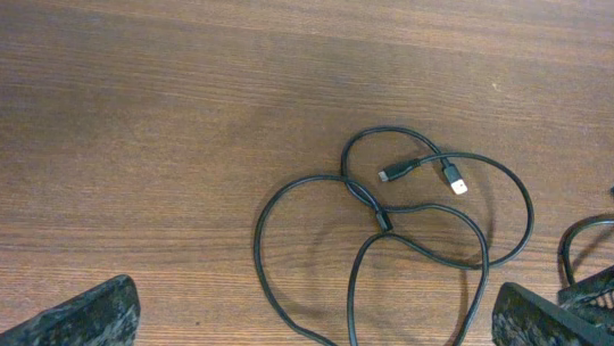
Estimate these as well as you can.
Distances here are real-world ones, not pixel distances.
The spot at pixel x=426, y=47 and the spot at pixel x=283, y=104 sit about 206 millimeters from each other.
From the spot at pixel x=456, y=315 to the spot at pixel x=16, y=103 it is 481 millimeters.
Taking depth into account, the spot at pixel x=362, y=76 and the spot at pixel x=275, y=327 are 288 millimeters apart.
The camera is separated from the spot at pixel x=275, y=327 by 326 millimeters.
